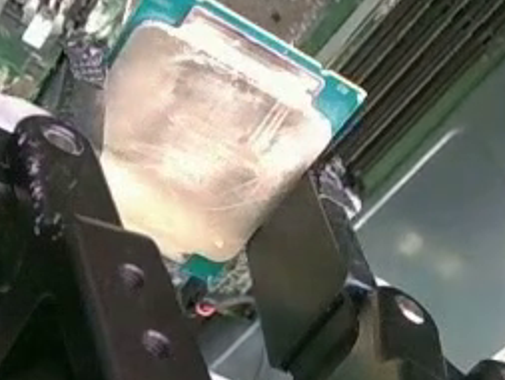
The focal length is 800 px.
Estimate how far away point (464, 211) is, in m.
0.270
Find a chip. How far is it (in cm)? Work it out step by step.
Pixel: (228, 111)
Edges: (106, 75), (287, 185)
Size in pixels = sqrt((287 - 106)^2 + (185 - 75)^2) = 212 px
Physical size: about 4.0 cm
Depth = focal length * physical size / size in pixels = 800 * 4.0 / 212 = 15.1 cm
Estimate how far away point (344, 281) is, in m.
0.125
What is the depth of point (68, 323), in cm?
8.2
